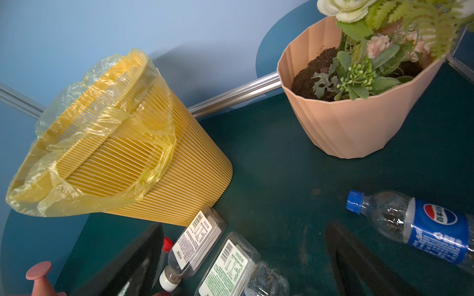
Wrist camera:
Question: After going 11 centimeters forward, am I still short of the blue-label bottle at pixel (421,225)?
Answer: no

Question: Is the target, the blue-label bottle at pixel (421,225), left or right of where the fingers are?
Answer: right

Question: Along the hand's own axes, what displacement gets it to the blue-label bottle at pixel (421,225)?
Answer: right by 21.9 centimeters / down by 9.2 centimeters / forward by 6.7 centimeters

